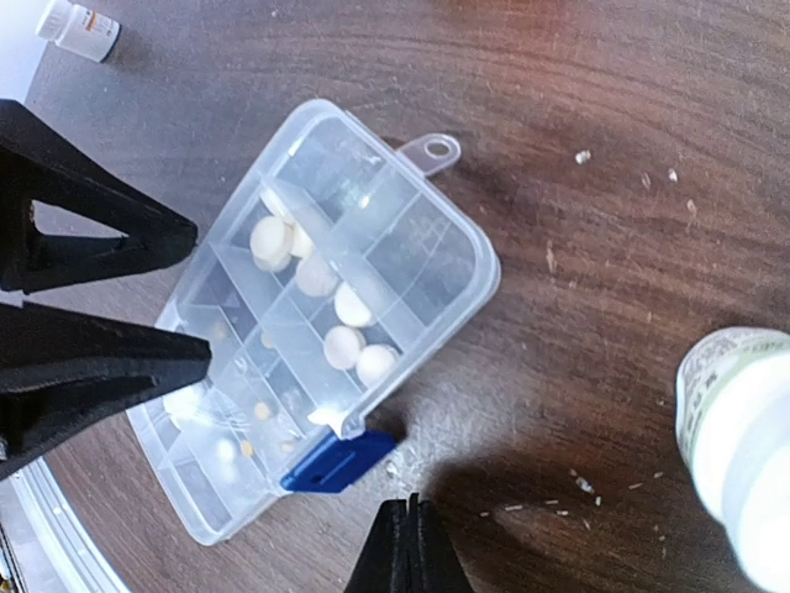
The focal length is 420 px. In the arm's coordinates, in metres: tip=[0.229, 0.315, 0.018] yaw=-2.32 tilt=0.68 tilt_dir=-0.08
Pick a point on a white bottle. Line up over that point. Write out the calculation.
White bottle: pixel (733, 376)
Going straight down, the gripper lands at: (420, 506)
Offset right in the picture ≈ 0.065 m
Offset up in the picture ≈ 0.037 m
Picture right, in the arm's axes = (cos(yaw), sin(yaw)) = (cos(-2.32), sin(-2.32)) = (-0.681, -0.732)
Picture up, in the arm's axes = (-sin(yaw), cos(yaw)) = (0.732, -0.681)
Move = offset right × picture right + offset up × picture up = 0.065 × (-0.681, -0.732) + 0.037 × (0.732, -0.681) = (-0.017, -0.073) m
Target = tip + move = (0.229, 0.315) + (-0.017, -0.073) = (0.212, 0.242) m
Distance to move = √((-0.017)² + (-0.073)²) = 0.075 m
Lined up already (within 0.02 m)? 0.075 ≥ 0.02, so no
